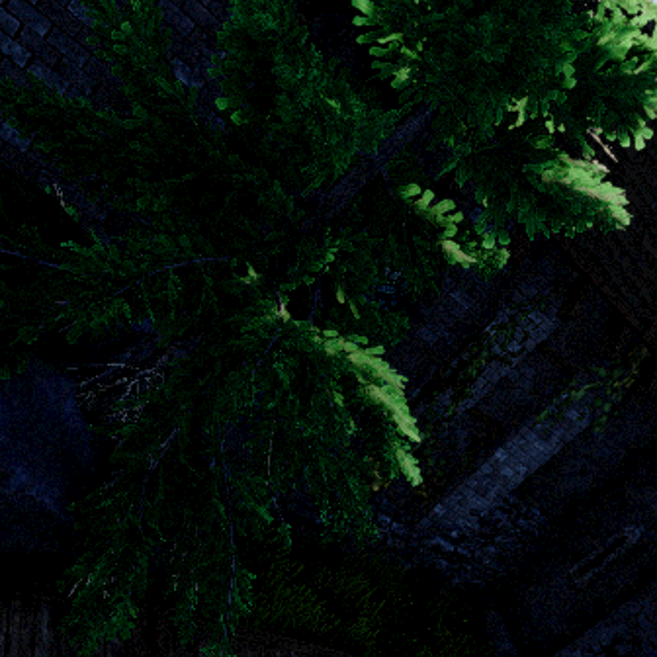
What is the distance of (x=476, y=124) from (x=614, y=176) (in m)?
4.79

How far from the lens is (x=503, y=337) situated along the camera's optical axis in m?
9.13

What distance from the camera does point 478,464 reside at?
10.4 m

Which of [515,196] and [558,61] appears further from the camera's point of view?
[515,196]

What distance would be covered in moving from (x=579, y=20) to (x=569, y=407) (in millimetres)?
7561

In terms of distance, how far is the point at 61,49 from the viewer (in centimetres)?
695

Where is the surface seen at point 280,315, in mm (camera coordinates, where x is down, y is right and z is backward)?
(-60, -282, -4069)

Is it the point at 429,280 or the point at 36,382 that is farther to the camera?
the point at 429,280

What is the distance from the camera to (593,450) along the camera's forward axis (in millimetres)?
10856

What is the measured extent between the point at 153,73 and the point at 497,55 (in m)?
2.33

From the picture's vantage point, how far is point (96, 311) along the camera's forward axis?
3239mm

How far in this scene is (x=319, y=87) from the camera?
358 cm

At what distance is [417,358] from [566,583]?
5.67m

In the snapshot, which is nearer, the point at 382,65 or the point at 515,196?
the point at 515,196

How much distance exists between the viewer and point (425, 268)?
5887mm

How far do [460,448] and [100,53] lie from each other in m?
8.01

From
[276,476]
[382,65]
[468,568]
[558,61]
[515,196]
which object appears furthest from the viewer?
[468,568]

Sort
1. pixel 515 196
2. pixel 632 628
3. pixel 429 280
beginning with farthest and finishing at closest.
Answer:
pixel 632 628, pixel 429 280, pixel 515 196

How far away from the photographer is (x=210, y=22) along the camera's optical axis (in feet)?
23.0

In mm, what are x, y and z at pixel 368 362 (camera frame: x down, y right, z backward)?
(268, 313, -4539)

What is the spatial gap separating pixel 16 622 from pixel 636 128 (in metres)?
6.71

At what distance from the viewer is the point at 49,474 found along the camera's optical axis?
196 inches

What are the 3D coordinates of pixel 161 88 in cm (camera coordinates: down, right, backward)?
(-162, -112, -466)
